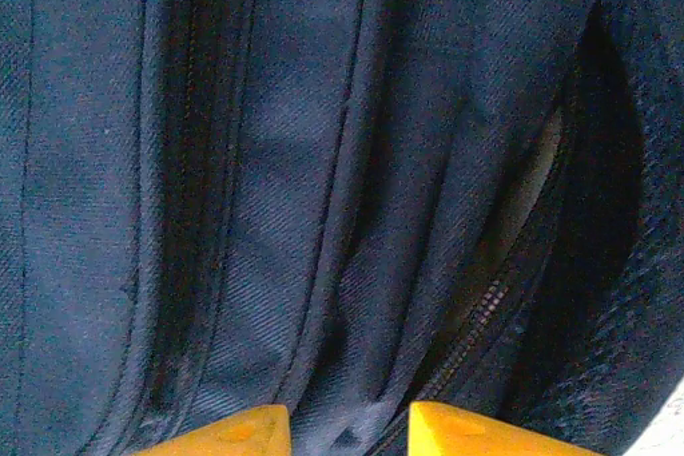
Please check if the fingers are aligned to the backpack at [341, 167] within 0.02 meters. No.
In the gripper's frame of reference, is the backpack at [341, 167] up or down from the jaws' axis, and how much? Up by 0.041 meters.
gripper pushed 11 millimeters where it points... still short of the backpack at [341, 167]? Yes.
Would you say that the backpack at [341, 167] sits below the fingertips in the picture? No.
